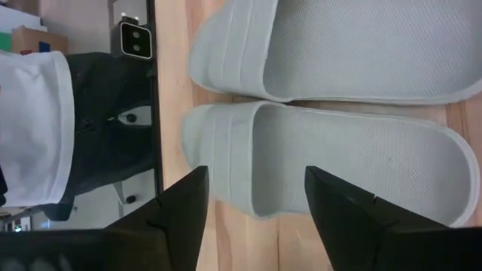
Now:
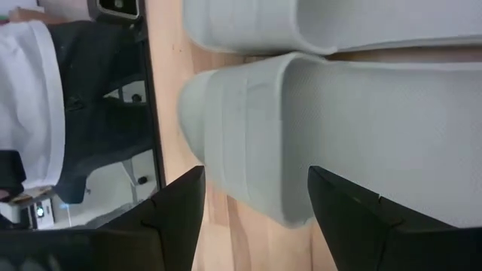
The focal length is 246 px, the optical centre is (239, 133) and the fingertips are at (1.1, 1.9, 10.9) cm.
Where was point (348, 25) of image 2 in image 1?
[299, 84]
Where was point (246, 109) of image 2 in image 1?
[231, 135]
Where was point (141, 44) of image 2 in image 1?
[151, 78]
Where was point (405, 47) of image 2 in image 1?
[338, 100]
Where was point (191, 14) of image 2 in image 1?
[194, 63]
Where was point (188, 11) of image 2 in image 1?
[192, 60]
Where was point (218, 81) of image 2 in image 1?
[212, 114]
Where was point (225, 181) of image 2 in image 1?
[214, 187]
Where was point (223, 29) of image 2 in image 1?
[216, 78]
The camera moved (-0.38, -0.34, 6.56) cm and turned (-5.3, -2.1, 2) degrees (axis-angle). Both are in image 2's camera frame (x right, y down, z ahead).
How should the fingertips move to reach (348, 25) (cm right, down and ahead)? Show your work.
Same point in image 1: (299, 84)
Lens distortion: small
Without the rotation = (299, 84) rotated by (5.3, 2.1, -2) degrees = (308, 57)
Shift in x = 308 - 348 = -40 px
Pixels from centre = 308 - 239 = 69 px
Depth = (focal length * move right - pixels from centre * move ahead) / shift = (246 * (-0.38) - 69 * 6.56) / (-40) = (-93.48 - 452.64) / (-40) = -546.12 / (-40) = 13.7 cm
Right of the camera = (x - centre x) * depth / focal length = (348 - 239) * 13.7 / 246 = 6.1 cm
Down from the camera = (y - centre y) * depth / focal length = (25 - 133) * 13.7 / 246 = -6.0 cm
From the fingertips = (right, down, depth) - fingertips = (6.1, -6.0, 13.7) - (1.1, 1.9, 10.9) = (5.0, -7.9, 2.8) cm
Would the fingertips close on that exact spot? no
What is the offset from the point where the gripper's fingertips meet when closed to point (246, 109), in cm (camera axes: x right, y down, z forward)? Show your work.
Same point in image 1: (231, 135)
Lens distortion: small
Without the rotation = (231, 135) rotated by (5.3, 2.1, -2) degrees = (240, 112)
Shift in x = 240 - 246 = -6 px, too small to triangulate
Estimated depth ~ 14.2 cm
Right of the camera = (x - centre x) * depth / focal length = (246 - 239) * 14.2 / 246 = 0.4 cm
Down from the camera = (y - centre y) * depth / focal length = (109 - 133) * 14.2 / 246 = -1.4 cm
From the fingertips = (right, down, depth) - fingertips = (0.4, -1.4, 14.2) - (1.1, 1.9, 10.9) = (-0.7, -3.3, 3.3) cm
Would the fingertips close on that exact spot? no
